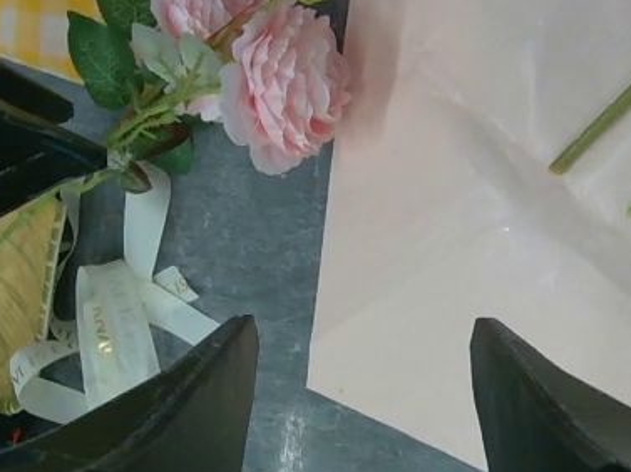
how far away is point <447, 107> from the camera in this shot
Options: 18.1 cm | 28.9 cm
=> 28.9 cm
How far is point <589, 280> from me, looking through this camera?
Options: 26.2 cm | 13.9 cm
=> 26.2 cm
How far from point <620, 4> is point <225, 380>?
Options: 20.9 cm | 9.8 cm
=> 20.9 cm
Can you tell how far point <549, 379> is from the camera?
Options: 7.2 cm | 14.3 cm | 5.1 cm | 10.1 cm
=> 10.1 cm
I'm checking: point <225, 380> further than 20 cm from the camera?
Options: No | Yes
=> No
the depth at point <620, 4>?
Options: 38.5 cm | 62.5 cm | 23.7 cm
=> 23.7 cm
